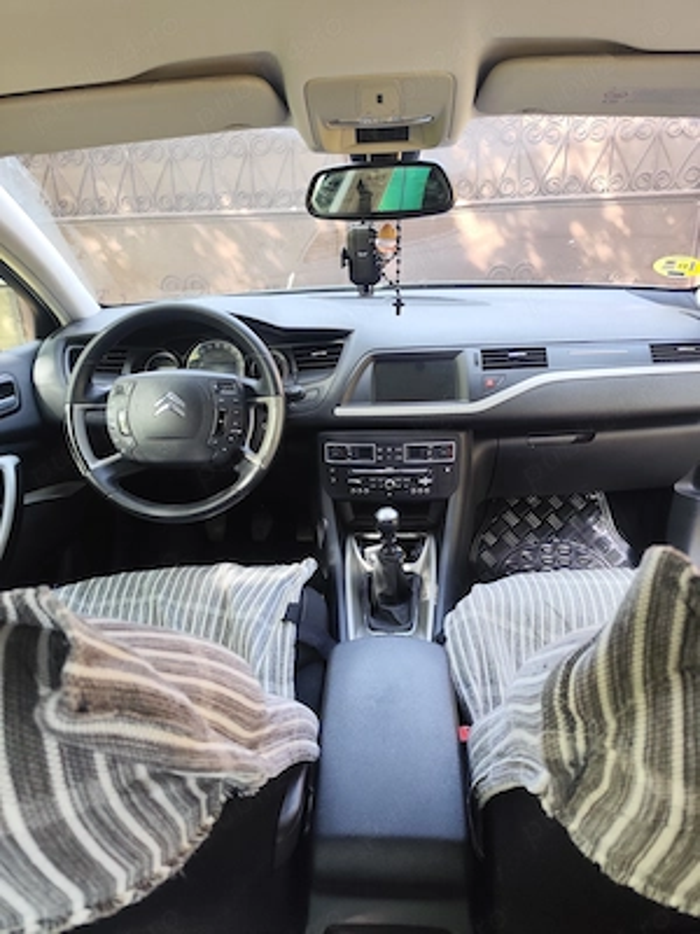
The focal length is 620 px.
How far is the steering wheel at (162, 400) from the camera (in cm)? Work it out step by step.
Edges: (65, 412), (285, 412)
Actual span ≈ 39.0 cm
Apparent span = 285 - 65 = 220 px
Depth = focal length × actual span / apparent span = 620 × 39.0 / 220 = 109.9 cm
